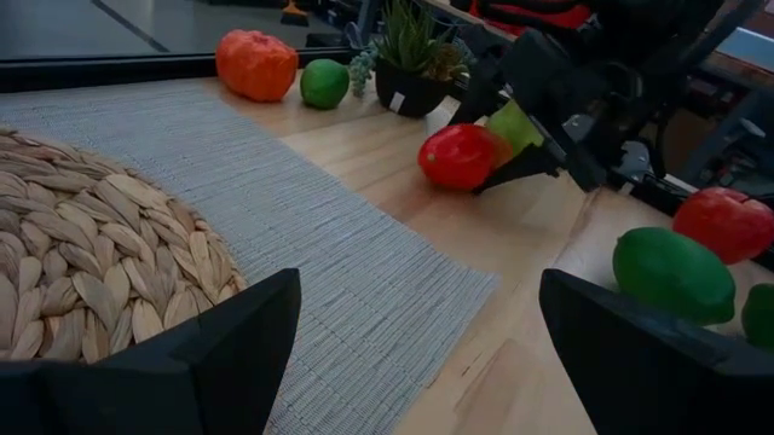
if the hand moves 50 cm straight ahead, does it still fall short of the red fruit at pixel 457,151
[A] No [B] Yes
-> A
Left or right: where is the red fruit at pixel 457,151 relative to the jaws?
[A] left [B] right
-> B
